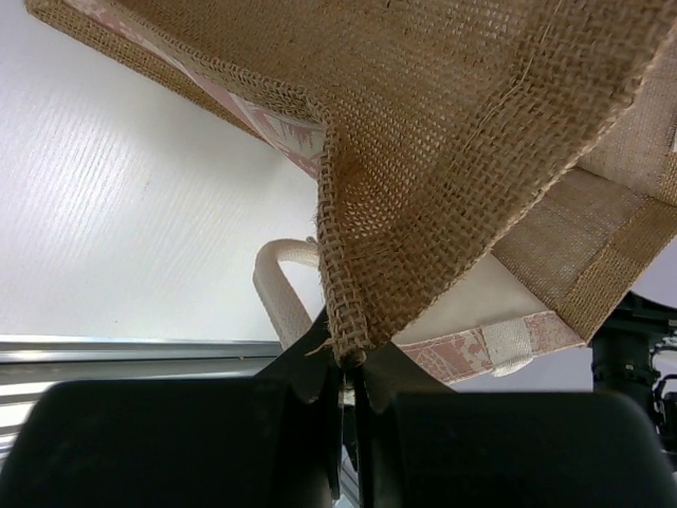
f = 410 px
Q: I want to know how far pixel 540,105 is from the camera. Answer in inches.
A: 3.4 inches
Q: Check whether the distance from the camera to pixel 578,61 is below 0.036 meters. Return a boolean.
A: false
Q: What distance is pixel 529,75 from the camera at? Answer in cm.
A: 8.8 centimeters
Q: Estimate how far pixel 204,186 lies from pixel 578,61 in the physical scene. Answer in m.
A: 0.278 meters
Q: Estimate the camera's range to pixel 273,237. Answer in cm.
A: 39.4 centimeters
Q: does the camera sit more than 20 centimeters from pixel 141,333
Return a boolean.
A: true
